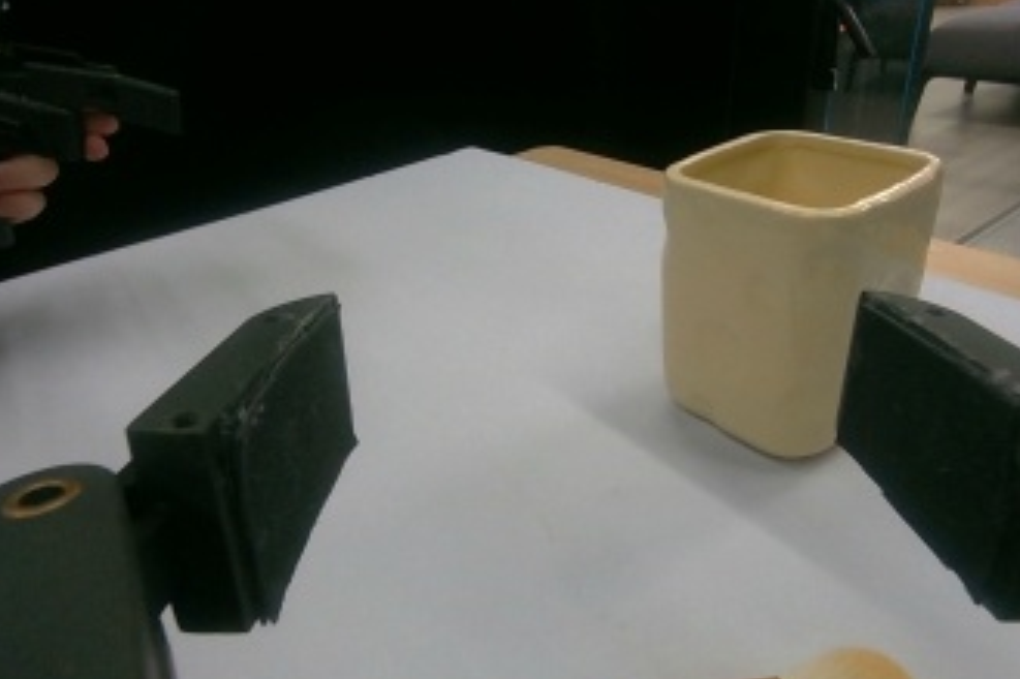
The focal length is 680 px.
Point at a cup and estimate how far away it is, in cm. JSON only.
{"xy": [792, 283], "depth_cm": 22.7}
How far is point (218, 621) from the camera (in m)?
0.078
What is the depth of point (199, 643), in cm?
22.9
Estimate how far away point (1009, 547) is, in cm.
6.5
